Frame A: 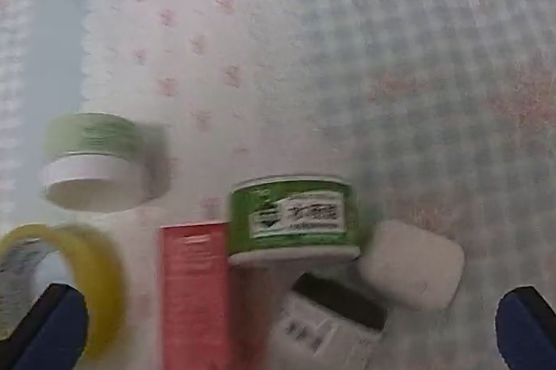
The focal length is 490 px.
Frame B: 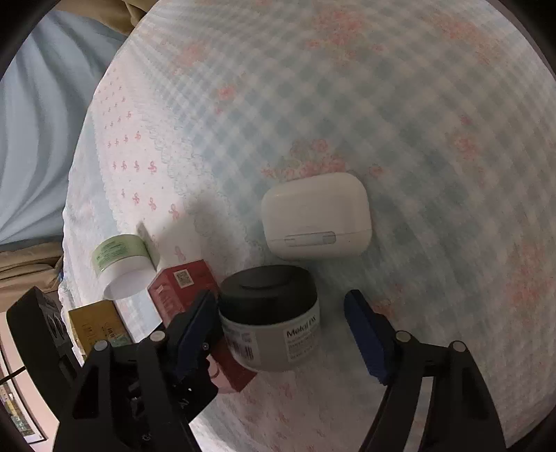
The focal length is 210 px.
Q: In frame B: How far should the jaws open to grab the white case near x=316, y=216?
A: 0.056m
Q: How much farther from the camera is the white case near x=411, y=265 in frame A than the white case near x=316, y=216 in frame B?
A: 0.156m
